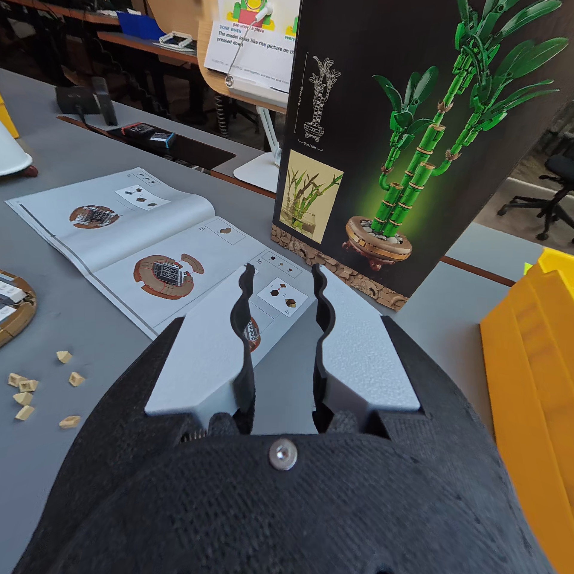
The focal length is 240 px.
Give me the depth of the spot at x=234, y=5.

Approx. 31.1 cm

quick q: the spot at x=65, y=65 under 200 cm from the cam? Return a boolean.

False

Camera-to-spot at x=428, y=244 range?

Approx. 22.0 cm

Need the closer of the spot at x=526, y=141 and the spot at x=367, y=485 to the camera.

The spot at x=367, y=485

